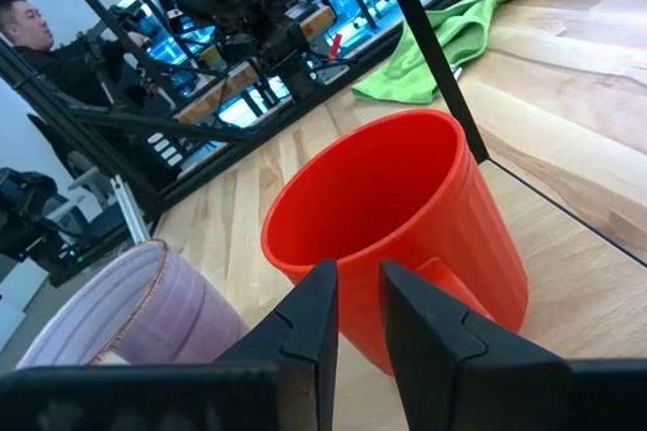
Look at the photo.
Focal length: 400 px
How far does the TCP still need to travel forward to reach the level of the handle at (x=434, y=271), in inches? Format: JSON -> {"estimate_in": 0.5}
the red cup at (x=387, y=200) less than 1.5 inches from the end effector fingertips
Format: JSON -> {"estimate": false}
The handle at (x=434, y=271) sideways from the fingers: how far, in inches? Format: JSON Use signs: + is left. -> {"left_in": -0.9}
